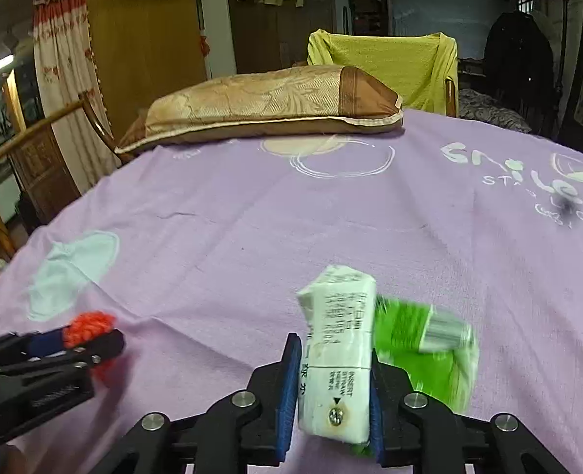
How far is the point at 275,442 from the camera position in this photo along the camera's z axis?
0.200ft

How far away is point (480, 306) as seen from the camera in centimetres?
17.6

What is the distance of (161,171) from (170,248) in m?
0.244

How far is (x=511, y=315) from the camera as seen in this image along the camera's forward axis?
0.164 m

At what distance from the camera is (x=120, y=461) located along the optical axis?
4.9cm

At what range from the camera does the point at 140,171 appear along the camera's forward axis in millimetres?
485

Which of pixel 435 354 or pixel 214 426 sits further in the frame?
pixel 435 354

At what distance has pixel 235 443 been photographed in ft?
0.191

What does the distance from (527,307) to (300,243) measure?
0.198 m

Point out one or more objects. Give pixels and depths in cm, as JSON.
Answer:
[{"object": "crushed green-and-white carton", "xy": [344, 365], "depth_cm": 9.1}, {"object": "brown pillow", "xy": [261, 113], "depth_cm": 50.6}]

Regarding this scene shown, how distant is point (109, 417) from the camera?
0.497ft

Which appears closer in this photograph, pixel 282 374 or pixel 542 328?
pixel 282 374

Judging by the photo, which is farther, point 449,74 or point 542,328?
point 449,74

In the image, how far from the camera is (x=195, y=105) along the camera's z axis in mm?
537

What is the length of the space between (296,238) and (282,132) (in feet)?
0.988

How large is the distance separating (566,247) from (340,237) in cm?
23.8

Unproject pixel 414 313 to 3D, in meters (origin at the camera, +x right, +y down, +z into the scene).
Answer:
(0.052, 0.032, 0.118)

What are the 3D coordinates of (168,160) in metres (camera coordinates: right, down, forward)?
(-0.228, -0.142, 0.510)
